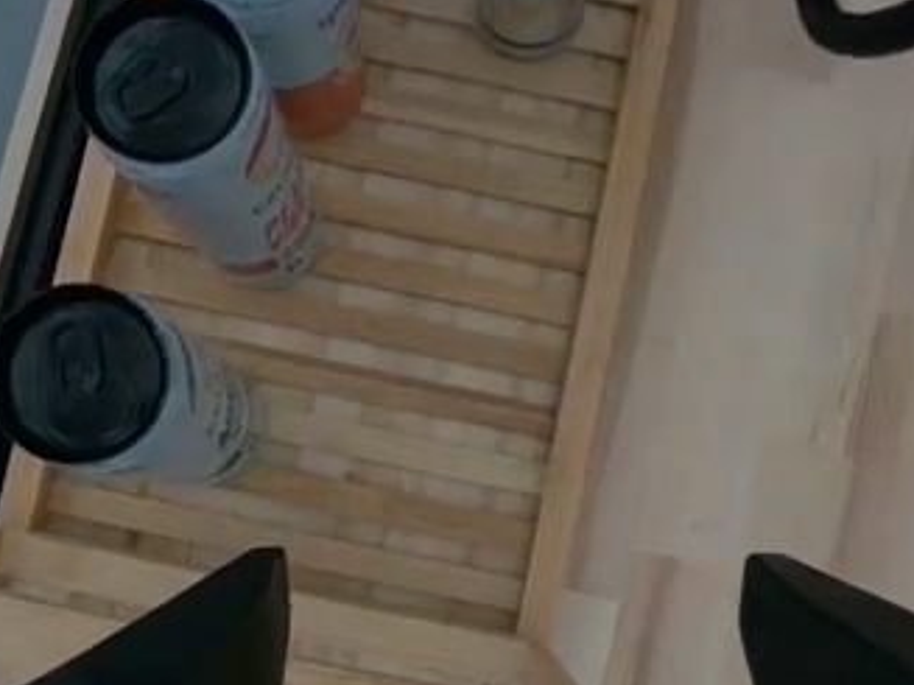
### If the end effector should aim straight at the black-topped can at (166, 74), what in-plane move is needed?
0.099 m to the left and 0.068 m up.

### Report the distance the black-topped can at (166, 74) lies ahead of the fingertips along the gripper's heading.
Roughly 0.200 m.

